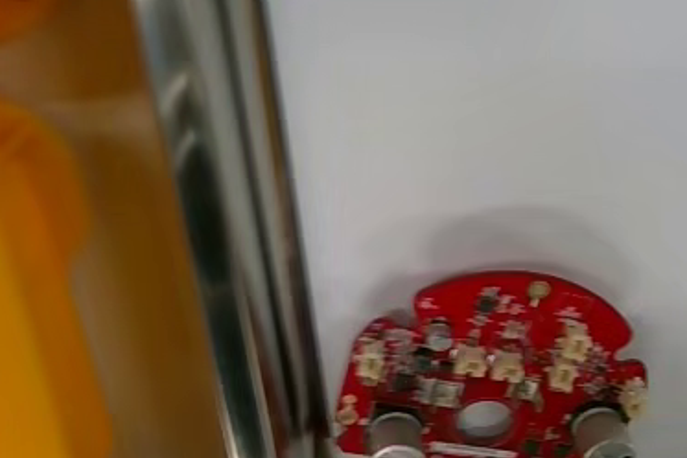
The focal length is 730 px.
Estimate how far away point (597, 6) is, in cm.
18.9
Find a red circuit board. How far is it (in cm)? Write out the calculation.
Position in the image: (546, 355)
Edges: (341, 388), (645, 388)
Size in the image = 645 − 341 = 304 px
True size ≈ 9.1 cm
Depth = focal length × true size / size in the image = 730 × 9.1 / 304 = 21.9 cm
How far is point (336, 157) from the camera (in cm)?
19.4
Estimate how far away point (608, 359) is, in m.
0.213
